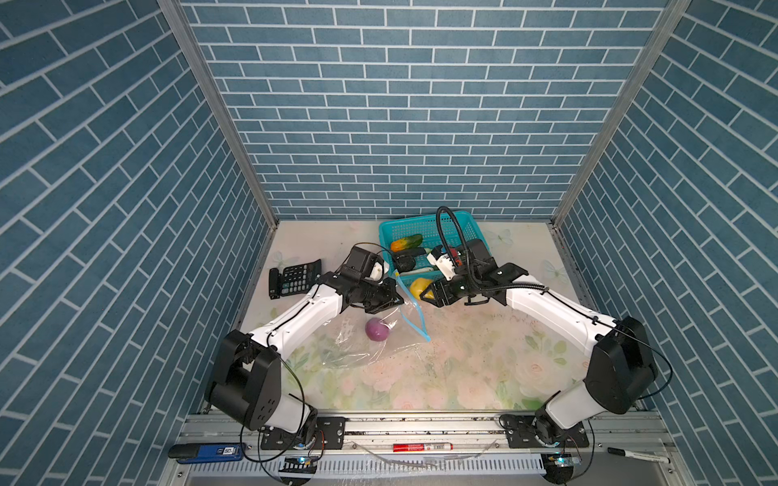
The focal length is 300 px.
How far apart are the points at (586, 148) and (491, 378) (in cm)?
82.0
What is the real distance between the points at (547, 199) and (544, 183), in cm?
9.1
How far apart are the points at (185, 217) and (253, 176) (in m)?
0.349
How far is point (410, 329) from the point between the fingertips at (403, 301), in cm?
7.9
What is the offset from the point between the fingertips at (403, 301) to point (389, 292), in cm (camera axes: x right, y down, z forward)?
-3.6, -3.9, -9.2
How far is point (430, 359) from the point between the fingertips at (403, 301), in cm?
19.9
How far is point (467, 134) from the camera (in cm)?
97.3
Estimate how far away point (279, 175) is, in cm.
109.8
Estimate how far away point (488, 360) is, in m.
0.875
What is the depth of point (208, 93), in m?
0.845
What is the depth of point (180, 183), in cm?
75.0
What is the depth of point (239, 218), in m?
1.024
